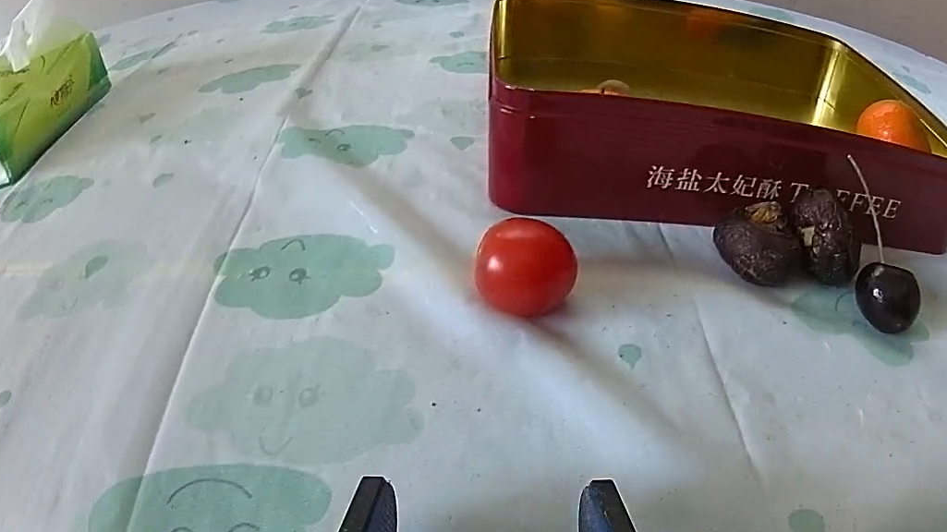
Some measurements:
When the dark wrinkled fruit @ 828,235 is moved to the red cherry tomato @ 525,259, does it go right or left in the photo? -> left
So to get the green tissue pack to the red cherry tomato @ 525,259, are we moving it closer to the camera or farther from the camera? -> closer
To put the green tissue pack where the red cherry tomato @ 525,259 is, should it go right or left in the photo? -> right
Destination is the dark wrinkled fruit @ 828,235. Moving the green tissue pack there: closer to the camera or farther from the camera? -> closer
Is the red cherry tomato @ 525,259 thinner than 6 centimeters across? Answer yes or no. -> yes
As seen in the frame, should the dark wrinkled fruit @ 828,235 be carried up or down to reach the green tissue pack? -> up
in the photo, does the red cherry tomato @ 525,259 have to go down or up to get to the green tissue pack? -> up
